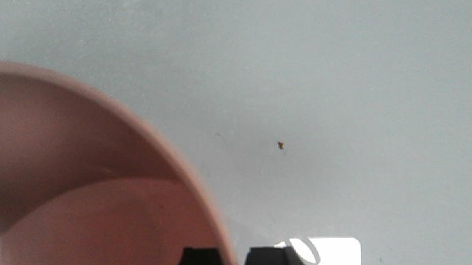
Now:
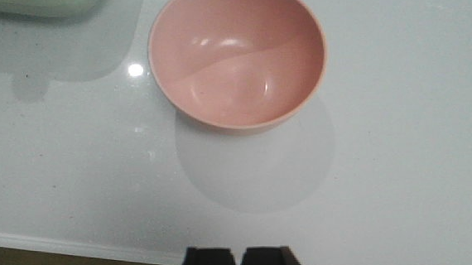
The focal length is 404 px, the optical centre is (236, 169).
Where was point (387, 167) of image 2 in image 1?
out of view
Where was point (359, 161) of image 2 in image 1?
out of view
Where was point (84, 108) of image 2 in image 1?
out of view
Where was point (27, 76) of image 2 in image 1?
out of view
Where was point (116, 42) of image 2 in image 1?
out of view
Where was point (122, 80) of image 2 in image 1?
out of view
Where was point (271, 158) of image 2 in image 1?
out of view
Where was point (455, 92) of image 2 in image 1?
out of view
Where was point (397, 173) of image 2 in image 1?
out of view
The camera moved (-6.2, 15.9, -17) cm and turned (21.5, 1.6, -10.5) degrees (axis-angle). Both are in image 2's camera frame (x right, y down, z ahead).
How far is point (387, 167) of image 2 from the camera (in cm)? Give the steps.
Same point in image 1: out of view, so can't triangulate
Depth ≈ 34.2 cm
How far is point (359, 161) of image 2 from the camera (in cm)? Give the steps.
Same point in image 1: out of view, so can't triangulate
Depth ≈ 34.3 cm
